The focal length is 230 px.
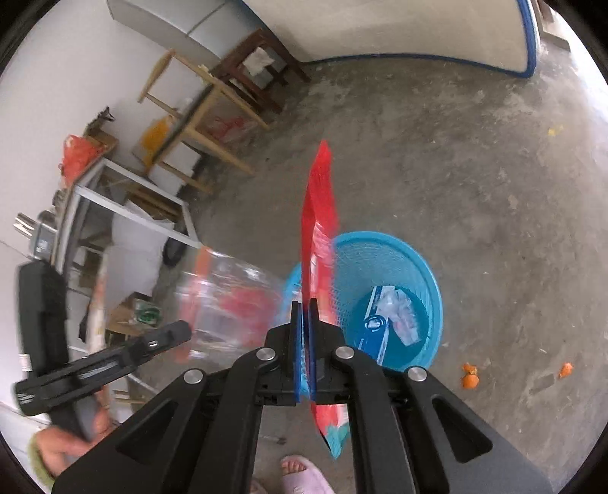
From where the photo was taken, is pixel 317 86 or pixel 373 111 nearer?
pixel 373 111

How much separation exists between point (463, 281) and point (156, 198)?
1.782 meters

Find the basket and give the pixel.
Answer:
(417,274)

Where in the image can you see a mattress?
(417, 30)

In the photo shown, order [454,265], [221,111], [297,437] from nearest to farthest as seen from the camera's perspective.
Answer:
[454,265] < [297,437] < [221,111]

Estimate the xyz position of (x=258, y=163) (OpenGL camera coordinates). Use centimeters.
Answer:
(-19.4, 40.1, -100.6)

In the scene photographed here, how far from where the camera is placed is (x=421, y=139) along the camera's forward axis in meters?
0.525

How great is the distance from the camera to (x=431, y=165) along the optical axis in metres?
0.486

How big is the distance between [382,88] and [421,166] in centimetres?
44.1

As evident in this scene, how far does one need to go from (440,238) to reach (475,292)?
0.137 m

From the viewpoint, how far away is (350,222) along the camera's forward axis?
1.928 feet

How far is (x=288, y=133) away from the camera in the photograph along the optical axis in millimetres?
952

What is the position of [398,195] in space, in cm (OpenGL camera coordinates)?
(23.7, 13.5, -52.2)

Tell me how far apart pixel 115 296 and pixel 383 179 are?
1558 mm

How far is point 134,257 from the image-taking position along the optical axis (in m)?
1.272

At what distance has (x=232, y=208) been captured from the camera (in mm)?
1000

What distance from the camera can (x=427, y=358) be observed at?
20.6 centimetres

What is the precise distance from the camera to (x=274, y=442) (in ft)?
1.583

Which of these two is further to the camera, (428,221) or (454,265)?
(428,221)

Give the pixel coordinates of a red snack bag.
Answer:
(318,228)
